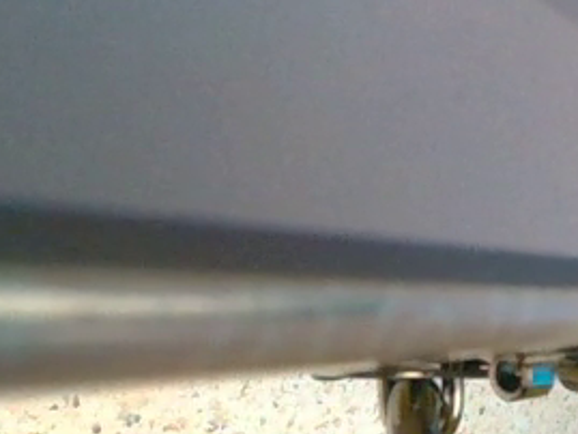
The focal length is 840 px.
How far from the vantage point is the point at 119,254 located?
0.040 meters

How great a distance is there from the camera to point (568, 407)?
1.187 feet

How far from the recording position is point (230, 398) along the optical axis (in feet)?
0.718

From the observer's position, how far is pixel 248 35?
46 millimetres

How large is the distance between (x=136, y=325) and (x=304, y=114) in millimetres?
15

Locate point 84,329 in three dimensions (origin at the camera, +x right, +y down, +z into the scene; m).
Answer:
(-0.009, 0.005, 0.040)

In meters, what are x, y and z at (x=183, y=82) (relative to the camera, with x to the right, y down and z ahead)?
(-0.005, -0.007, 0.044)

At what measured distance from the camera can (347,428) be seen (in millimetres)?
254

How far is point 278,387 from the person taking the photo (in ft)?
0.758

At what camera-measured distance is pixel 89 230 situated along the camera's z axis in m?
0.039

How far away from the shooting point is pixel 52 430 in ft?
0.611

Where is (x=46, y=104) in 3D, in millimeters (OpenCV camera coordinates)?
(-11, -5, 40)

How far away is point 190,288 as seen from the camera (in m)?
0.042
